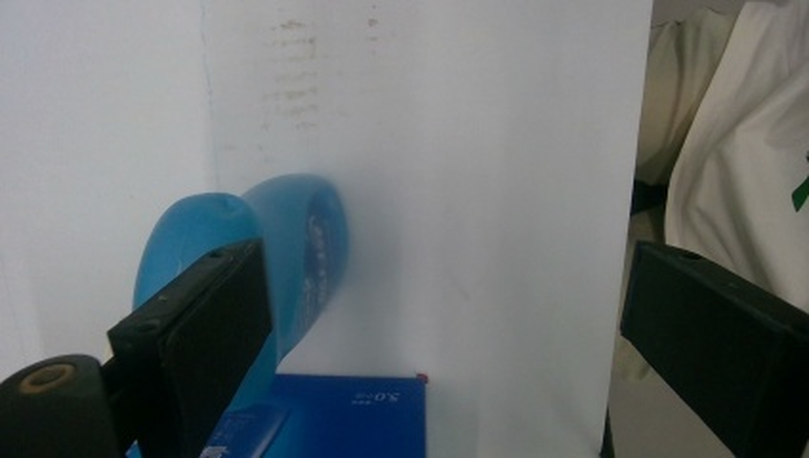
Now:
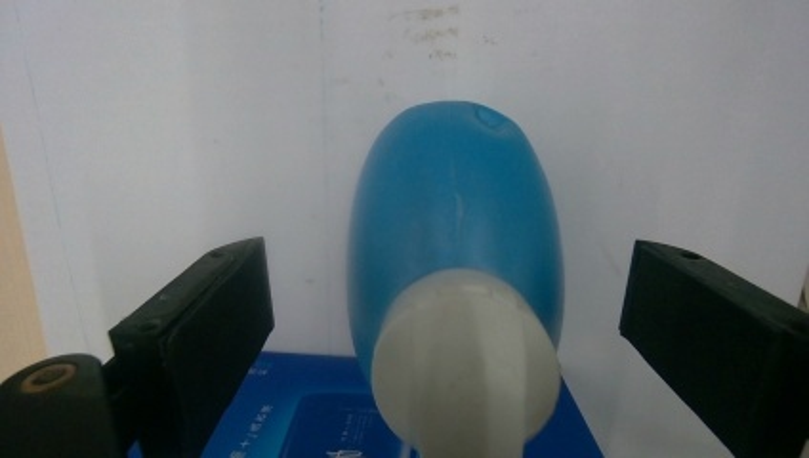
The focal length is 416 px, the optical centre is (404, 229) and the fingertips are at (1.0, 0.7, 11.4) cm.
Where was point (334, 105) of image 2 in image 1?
[224, 166]
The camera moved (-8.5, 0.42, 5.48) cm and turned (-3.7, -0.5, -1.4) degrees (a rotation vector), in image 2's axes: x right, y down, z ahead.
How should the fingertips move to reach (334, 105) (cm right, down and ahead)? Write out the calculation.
Same point in image 1: (224, 166)
Lens distortion: small
Without the rotation = (224, 166) rotated by (3.7, 0.5, 1.4) degrees = (228, 134)
Parallax in x = 228 - 334 = -106 px
Pixels from centre = 228 - 404 = -176 px
Depth = (focal length * move right - pixels from centre * move ahead) / parallax = (416 * (-8.5) - (-176) * 5.48) / (-106) = (-3536 - (-964.48)) / (-106) = -2571.52 / (-106) = 24.3 cm
Right of the camera = (x - centre x) * depth / focal length = (334 - 404) * 24.3 / 416 = -4.1 cm
Down from the camera = (y - centre y) * depth / focal length = (105 - 229) * 24.3 / 416 = -7.2 cm
From the fingertips = (right, down, depth) - fingertips = (-4.1, -7.2, 24.3) - (1.0, 0.7, 11.4) = (-5.1, -7.9, 12.9) cm
Between the fingers? no
